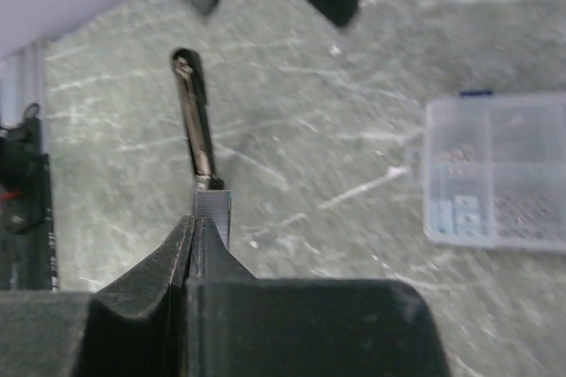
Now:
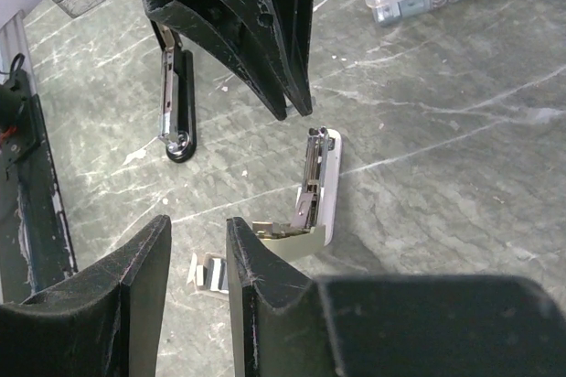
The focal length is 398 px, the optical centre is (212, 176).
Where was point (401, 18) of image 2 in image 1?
[454, 244]
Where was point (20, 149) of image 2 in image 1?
[21, 221]
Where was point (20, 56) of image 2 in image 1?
[35, 105]
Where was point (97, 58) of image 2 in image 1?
[119, 138]
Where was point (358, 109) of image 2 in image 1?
hidden
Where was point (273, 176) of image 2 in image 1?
hidden
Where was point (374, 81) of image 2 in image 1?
hidden
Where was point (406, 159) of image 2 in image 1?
out of view
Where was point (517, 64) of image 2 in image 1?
out of view
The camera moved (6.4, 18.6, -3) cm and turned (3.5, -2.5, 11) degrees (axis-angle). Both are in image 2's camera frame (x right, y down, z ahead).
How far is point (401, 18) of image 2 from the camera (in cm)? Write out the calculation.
Same point in image 1: (454, 244)
Lens distortion: small
Without the rotation = (454, 244) rotated by (-3.5, 2.5, -11) degrees = (492, 220)
Parallax in y = 220 - 18 = 202 px
Pixels from centre = 220 - 176 = 44 px
Depth = (focal length * move down - pixels from centre * move ahead) / parallax = (398 * 18.6 - 44 * (-3)) / 202 = (7402.8 - (-132)) / 202 = 7534.8 / 202 = 37.3 cm
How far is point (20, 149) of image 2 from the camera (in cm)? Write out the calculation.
Same point in image 1: (21, 221)
Lens distortion: small
Without the rotation = (21, 221) rotated by (-3.5, 2.5, -11) degrees = (54, 278)
Parallax in y = 278 - 149 = 129 px
Pixels from centre = 278 - 176 = 102 px
Depth = (focal length * move down - pixels from centre * move ahead) / parallax = (398 * 18.6 - 102 * (-3)) / 129 = (7402.8 - (-306)) / 129 = 7708.8 / 129 = 59.8 cm
